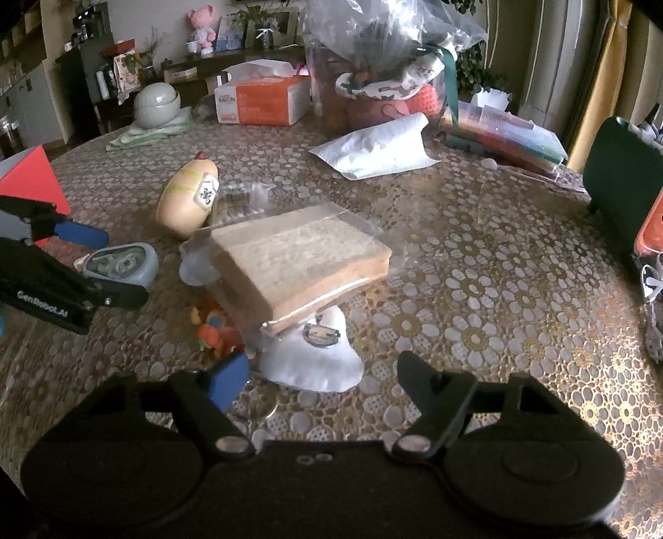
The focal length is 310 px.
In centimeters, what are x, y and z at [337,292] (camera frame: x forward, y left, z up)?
(17.6, -0.8, -0.5)

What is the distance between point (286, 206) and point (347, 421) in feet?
0.65

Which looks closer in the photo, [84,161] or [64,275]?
[64,275]

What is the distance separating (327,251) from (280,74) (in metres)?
0.36

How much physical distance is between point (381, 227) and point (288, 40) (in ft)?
5.85

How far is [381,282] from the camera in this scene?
21.9cm

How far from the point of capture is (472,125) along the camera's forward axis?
13.94 inches

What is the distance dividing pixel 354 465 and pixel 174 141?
50.9cm

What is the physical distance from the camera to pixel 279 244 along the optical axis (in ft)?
0.60

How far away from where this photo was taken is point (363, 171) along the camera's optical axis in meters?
0.32

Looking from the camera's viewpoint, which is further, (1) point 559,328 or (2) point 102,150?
(2) point 102,150

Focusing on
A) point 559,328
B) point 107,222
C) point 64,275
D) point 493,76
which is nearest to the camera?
point 64,275

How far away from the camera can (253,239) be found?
0.605 feet

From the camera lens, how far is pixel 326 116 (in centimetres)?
39.7

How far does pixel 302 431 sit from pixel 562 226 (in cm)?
34.4

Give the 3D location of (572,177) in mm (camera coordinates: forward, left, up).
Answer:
(358, -401, 170)

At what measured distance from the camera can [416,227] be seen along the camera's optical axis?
262 mm

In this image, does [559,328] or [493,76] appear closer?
[559,328]

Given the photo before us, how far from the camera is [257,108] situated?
1.326 ft

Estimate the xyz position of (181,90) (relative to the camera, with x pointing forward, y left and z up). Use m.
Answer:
(1.519, 0.899, 1.213)

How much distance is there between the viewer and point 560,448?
0.04 m

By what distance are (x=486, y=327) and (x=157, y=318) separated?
232 mm

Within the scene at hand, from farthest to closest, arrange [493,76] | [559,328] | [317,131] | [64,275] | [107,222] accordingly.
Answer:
[493,76], [317,131], [107,222], [559,328], [64,275]
